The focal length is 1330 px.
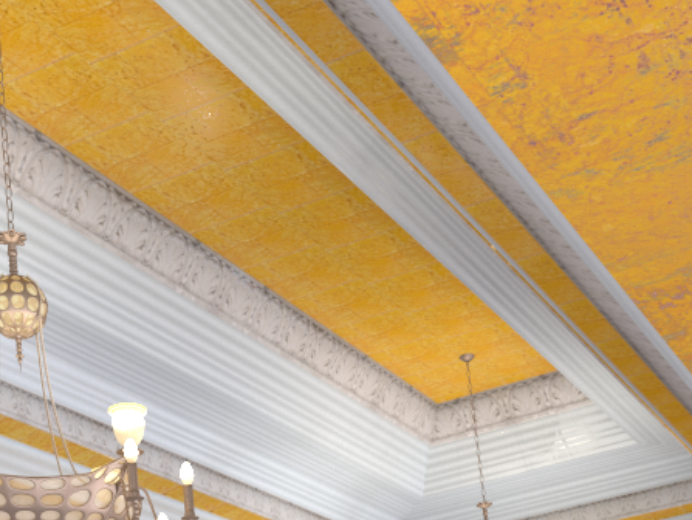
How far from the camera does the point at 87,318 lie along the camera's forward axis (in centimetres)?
633

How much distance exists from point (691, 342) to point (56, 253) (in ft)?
10.2

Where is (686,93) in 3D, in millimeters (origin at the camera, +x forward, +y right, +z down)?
(2857, 684, -322)

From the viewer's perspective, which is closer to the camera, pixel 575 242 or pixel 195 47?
pixel 575 242

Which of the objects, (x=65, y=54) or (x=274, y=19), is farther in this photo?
(x=65, y=54)

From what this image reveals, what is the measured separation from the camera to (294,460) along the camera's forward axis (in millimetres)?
8138

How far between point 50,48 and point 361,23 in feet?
7.05

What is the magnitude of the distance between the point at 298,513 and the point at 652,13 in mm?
6168

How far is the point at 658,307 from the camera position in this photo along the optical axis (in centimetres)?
373

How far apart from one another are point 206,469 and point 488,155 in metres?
3.96

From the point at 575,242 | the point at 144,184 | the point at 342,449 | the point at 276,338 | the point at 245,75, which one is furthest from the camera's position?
the point at 342,449

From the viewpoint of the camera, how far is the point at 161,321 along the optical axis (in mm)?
6709

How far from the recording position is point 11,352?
6340mm

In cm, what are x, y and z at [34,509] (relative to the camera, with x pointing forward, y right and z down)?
(400, -93, 72)

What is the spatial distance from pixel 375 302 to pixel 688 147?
4.55 m

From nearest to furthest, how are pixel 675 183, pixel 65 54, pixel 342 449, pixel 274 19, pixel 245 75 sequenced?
pixel 675 183, pixel 274 19, pixel 245 75, pixel 65 54, pixel 342 449

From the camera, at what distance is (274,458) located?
8049 millimetres

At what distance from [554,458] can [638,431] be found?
0.67m

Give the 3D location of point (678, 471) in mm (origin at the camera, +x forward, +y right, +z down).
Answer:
(8682, 2183, 1306)

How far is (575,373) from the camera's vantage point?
24.1 ft

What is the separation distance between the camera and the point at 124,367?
6.77 metres

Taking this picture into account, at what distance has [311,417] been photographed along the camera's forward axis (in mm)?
7859

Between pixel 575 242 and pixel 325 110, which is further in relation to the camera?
pixel 325 110
